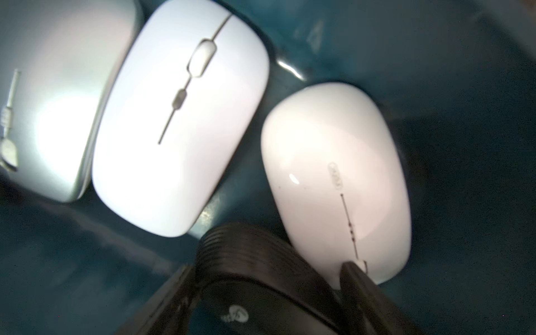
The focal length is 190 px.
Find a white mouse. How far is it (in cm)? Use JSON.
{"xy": [330, 157], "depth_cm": 7.7}
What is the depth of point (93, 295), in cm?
9.4
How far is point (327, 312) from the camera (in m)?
0.077
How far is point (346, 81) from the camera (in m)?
0.092
